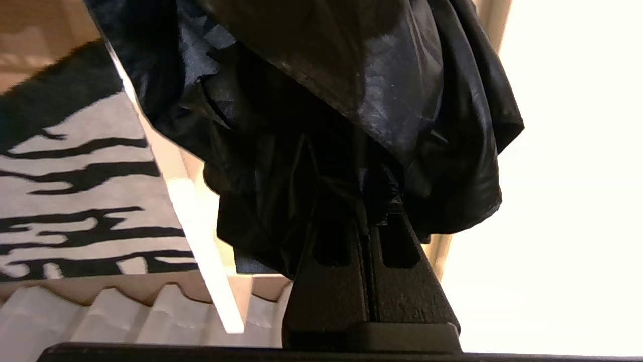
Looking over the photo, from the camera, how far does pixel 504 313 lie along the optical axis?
30.1cm

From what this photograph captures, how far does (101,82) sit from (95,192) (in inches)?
10.61

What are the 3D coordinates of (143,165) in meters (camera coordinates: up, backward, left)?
(0.036, -0.690, 0.384)

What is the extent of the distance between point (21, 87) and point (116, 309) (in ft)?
2.07

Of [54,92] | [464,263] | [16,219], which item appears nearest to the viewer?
[464,263]

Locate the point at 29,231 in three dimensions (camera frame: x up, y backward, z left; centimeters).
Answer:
(-11.9, -78.4, 71.5)

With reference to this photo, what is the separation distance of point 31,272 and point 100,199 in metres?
0.38

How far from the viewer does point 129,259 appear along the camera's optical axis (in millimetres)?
852

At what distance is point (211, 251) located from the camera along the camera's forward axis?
279mm

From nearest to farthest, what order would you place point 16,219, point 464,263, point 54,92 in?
1. point 464,263
2. point 54,92
3. point 16,219

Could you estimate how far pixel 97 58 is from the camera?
56.0 centimetres

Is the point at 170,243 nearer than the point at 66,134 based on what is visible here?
No

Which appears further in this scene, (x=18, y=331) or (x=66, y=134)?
(x=18, y=331)

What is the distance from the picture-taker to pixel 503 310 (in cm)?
29.8

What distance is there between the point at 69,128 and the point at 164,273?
446 mm

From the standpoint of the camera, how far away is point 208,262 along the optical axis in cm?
28.6

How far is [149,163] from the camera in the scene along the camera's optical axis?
694 mm

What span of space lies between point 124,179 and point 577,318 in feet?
2.62

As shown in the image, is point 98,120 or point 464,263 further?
point 98,120

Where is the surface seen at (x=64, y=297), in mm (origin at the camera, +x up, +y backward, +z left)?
(-336, -945, 760)

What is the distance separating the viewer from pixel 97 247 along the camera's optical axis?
0.82 m

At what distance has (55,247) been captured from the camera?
817 mm

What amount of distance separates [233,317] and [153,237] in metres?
0.58
